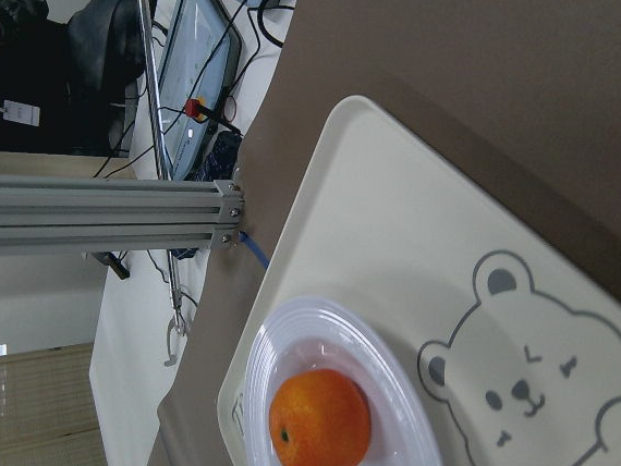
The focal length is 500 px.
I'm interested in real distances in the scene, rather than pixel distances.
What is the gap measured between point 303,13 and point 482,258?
0.841 ft

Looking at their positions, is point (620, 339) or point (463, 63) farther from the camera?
point (463, 63)

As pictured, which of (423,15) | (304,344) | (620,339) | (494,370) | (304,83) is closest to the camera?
(620,339)

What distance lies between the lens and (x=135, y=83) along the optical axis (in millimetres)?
1391

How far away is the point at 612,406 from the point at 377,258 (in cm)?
16.0

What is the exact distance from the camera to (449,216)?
293mm

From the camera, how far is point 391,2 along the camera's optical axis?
328mm

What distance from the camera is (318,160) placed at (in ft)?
1.26

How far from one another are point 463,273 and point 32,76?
4.709ft

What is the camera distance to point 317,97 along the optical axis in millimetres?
397

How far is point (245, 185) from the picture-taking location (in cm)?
49.4

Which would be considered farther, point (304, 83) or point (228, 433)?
point (228, 433)

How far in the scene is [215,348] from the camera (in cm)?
56.5

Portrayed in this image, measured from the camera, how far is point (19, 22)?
131.7 cm

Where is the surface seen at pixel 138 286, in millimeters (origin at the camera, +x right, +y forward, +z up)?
(-398, 1163, -125)

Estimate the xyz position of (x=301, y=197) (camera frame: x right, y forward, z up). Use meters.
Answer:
(-0.007, 0.401, 0.028)

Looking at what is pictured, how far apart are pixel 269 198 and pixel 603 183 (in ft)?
0.94

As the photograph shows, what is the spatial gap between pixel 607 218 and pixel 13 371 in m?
2.46

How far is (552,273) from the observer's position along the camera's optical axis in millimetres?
243

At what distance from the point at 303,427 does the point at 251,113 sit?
0.49 metres

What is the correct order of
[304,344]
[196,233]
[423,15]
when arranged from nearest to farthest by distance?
[423,15] < [304,344] < [196,233]

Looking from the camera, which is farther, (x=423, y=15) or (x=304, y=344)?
(x=304, y=344)

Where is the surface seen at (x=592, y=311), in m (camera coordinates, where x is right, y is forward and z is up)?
(0.126, 0.229, -0.035)
